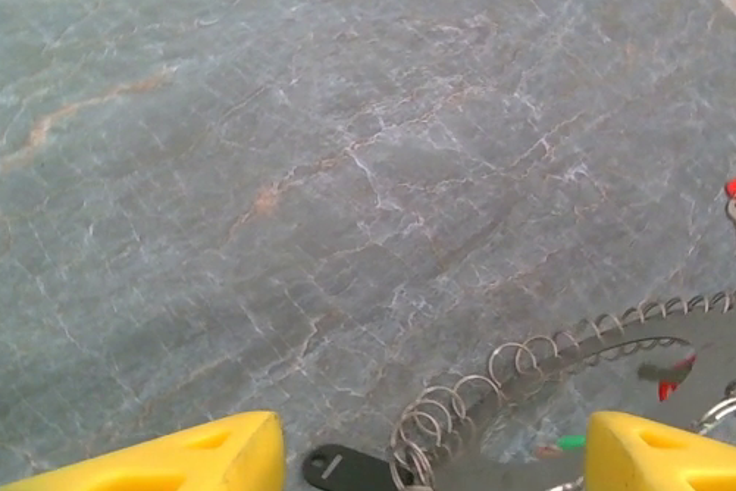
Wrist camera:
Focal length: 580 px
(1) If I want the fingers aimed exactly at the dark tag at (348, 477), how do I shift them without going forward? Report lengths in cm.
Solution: 3.4 centimeters to the left, 11.9 centimeters down
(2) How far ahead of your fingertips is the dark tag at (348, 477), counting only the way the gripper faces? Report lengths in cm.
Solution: 9.4 centimeters
